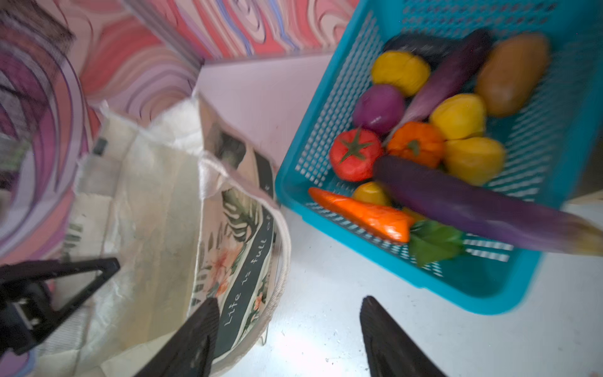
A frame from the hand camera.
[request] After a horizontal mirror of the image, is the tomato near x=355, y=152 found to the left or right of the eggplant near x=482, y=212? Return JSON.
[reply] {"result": "right"}
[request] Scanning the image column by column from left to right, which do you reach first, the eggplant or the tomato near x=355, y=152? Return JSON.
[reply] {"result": "the tomato"}
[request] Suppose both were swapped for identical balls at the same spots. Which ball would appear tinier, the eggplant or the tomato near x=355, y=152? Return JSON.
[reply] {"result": "the tomato"}
